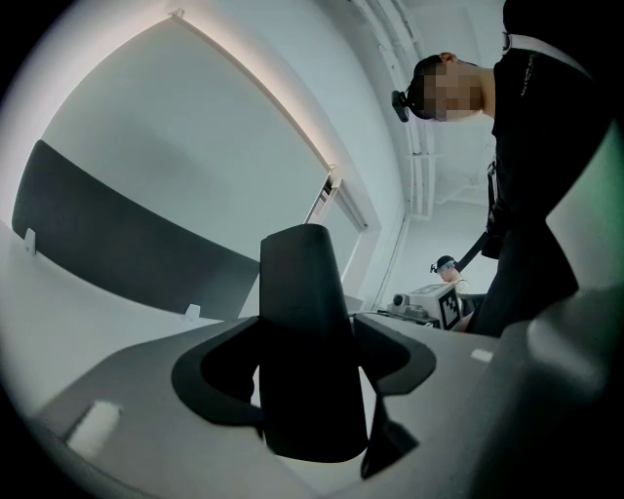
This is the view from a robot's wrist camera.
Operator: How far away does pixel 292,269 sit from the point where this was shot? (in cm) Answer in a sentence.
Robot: It's about 11.2 centimeters away.
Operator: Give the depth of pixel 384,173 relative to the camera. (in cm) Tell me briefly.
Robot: 136.1 centimeters, roughly.
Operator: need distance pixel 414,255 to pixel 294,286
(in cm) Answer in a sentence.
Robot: That's roughly 301.9 centimeters.
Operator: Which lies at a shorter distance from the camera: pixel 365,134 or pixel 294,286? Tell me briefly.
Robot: Should be pixel 294,286.
